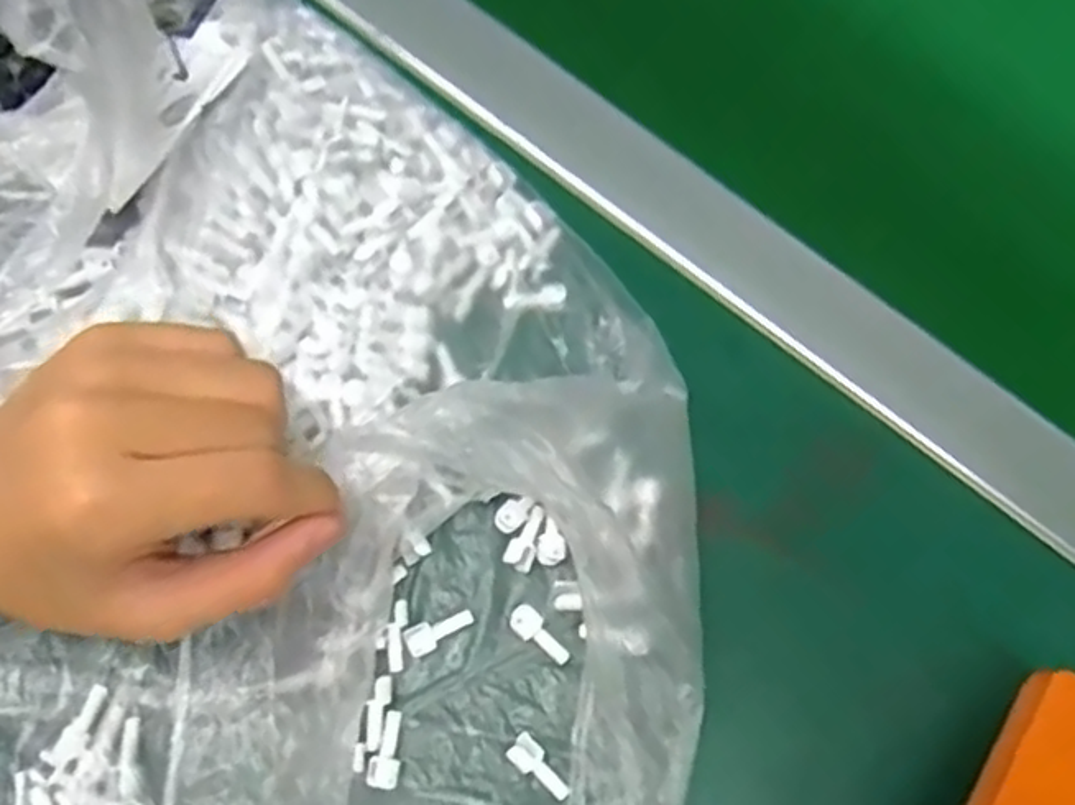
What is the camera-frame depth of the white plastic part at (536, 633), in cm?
31.5
